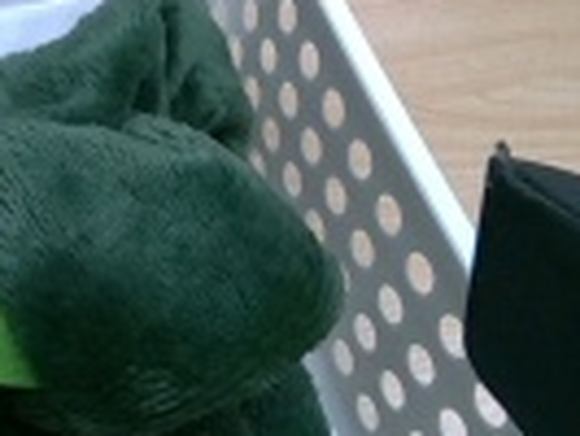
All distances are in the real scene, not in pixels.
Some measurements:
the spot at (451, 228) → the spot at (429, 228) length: 5mm.
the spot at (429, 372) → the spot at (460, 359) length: 13mm.
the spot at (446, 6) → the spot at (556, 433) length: 257mm.
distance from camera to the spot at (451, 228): 195mm.
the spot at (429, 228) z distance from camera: 199mm.
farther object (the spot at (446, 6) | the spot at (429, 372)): The spot at (446, 6).
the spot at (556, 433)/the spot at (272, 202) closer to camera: The spot at (556, 433).
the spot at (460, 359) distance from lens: 198mm.
